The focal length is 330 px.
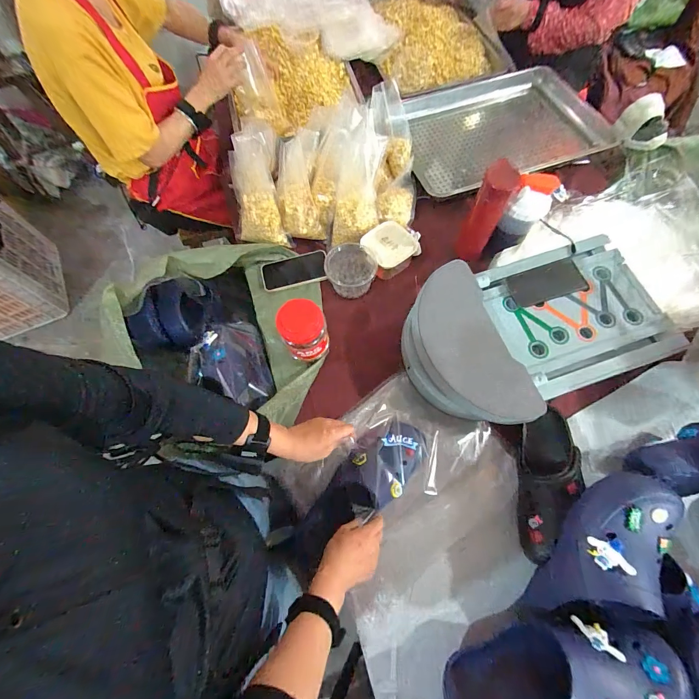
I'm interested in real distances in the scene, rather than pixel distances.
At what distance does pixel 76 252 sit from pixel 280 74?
1.22m

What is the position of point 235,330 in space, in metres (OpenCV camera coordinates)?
(-0.241, -0.040, 0.703)

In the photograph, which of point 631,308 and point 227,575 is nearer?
point 227,575

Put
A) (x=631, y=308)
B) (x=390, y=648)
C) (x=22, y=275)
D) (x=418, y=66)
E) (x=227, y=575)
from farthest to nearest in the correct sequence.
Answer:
(x=22, y=275) → (x=418, y=66) → (x=631, y=308) → (x=390, y=648) → (x=227, y=575)

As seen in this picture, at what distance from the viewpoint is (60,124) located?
4.819 ft

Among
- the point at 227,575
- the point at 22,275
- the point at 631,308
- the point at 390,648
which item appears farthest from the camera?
the point at 22,275

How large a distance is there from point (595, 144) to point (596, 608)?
101.8 cm

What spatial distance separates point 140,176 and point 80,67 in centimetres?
23.5

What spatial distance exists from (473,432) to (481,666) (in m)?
0.34

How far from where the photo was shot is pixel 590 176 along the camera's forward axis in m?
0.98

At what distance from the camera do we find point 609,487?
1.626 feet

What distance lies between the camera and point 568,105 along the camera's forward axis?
997 mm

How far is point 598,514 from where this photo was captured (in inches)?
18.73

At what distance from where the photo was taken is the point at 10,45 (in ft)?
4.01

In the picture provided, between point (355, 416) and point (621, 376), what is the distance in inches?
21.11

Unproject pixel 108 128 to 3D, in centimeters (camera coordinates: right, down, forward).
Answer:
(-50.4, -46.3, 69.9)

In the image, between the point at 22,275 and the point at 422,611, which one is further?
the point at 22,275

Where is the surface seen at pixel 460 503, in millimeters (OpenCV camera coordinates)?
(199, 276, 599)

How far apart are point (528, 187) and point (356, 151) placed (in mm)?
358

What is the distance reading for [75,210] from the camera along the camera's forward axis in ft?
5.00

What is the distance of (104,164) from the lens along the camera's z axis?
817 mm

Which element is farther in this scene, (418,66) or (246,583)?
(418,66)

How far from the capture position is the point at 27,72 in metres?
1.23
